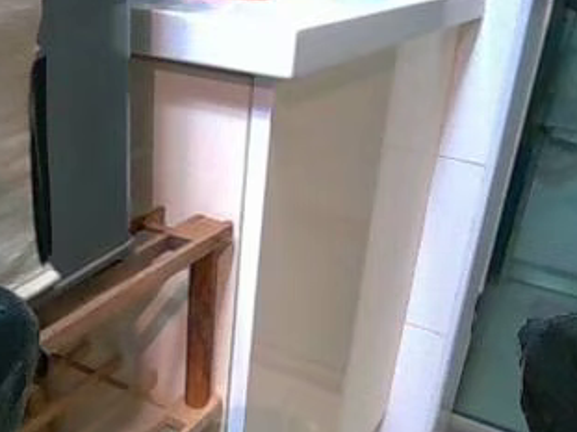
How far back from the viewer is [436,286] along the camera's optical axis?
1139 millimetres

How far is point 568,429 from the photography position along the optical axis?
0.290ft

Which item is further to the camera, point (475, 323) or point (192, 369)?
point (475, 323)

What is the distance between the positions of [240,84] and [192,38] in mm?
52

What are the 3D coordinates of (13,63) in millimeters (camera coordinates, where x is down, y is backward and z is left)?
(-79, -385, 143)

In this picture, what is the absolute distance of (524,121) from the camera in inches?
45.32

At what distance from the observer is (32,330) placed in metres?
0.099

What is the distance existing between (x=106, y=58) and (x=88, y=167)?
0.229 ft

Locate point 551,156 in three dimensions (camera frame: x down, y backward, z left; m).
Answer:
(-0.091, -1.229, -0.410)

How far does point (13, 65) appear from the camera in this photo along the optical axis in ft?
1.264

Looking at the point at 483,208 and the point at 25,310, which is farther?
the point at 483,208

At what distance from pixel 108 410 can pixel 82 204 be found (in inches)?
10.52

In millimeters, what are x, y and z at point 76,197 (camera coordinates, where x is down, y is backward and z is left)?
(-12, -469, 135)

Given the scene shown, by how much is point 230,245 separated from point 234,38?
178 millimetres

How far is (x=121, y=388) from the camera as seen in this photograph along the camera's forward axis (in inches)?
26.81

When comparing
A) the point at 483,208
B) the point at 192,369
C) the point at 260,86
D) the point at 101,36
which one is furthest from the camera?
the point at 483,208

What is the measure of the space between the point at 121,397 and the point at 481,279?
694 mm

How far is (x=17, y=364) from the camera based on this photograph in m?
0.091

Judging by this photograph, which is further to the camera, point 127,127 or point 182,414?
point 182,414

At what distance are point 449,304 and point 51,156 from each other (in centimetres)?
81.9

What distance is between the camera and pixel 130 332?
0.679 m

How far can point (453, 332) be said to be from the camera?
1.162 meters

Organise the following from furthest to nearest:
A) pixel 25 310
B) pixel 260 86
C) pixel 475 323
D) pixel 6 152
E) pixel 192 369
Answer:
pixel 475 323
pixel 192 369
pixel 260 86
pixel 6 152
pixel 25 310
